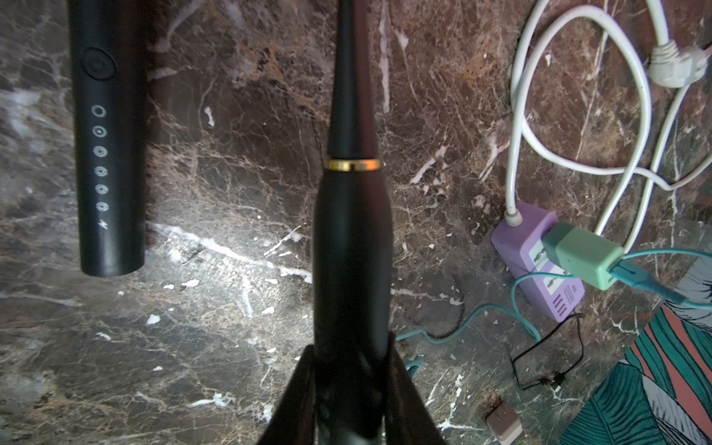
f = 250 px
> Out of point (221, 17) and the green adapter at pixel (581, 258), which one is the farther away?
I think the green adapter at pixel (581, 258).
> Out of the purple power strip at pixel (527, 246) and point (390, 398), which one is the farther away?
I think the purple power strip at pixel (527, 246).
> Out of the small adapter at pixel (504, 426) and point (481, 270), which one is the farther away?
I think the small adapter at pixel (504, 426).
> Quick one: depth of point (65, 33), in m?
Maybe 0.107 m.
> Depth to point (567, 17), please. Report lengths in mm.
195 mm or so.
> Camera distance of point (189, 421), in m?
Looks like 0.187 m.
